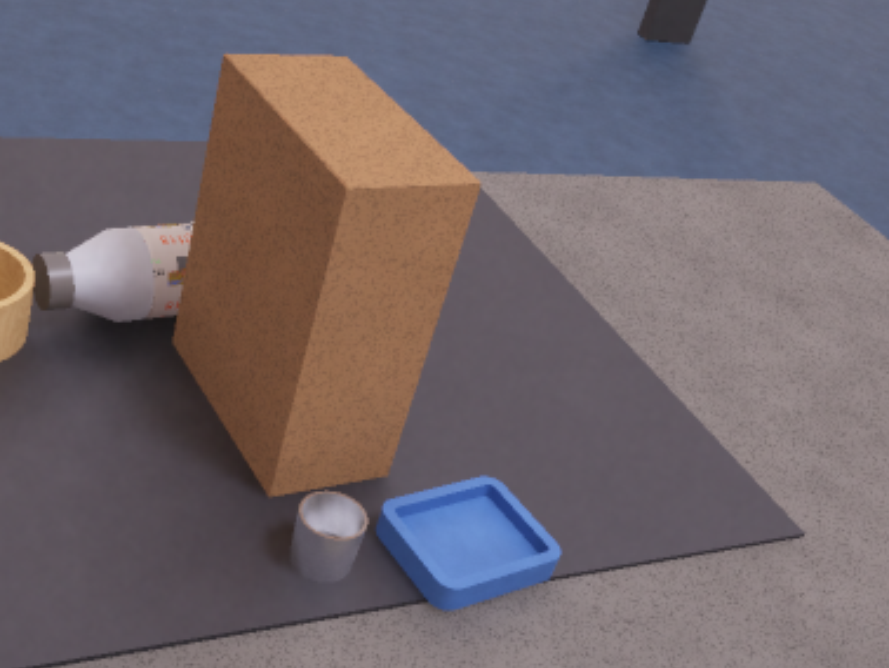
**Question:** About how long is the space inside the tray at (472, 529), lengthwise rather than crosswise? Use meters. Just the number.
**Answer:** 0.061

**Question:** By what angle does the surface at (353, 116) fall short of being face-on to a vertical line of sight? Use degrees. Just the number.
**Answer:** 0

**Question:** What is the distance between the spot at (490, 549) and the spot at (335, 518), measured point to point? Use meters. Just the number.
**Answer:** 0.078

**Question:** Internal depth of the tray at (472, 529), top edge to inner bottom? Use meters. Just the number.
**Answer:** 0.008

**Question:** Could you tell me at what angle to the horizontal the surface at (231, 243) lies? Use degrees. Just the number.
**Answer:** 90

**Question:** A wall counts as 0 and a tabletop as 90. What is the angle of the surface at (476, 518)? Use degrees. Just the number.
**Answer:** 90

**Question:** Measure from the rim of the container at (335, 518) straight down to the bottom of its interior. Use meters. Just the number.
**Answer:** 0.022

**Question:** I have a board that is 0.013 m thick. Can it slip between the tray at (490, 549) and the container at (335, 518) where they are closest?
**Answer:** Yes.

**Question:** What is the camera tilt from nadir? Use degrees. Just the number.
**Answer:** 59

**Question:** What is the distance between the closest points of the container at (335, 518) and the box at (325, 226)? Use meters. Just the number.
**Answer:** 0.028

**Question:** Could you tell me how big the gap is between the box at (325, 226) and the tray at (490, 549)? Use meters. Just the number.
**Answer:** 0.027

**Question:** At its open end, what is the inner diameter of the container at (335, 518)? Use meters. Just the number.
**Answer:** 0.028

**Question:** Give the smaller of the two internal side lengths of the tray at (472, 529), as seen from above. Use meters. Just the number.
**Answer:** 0.049

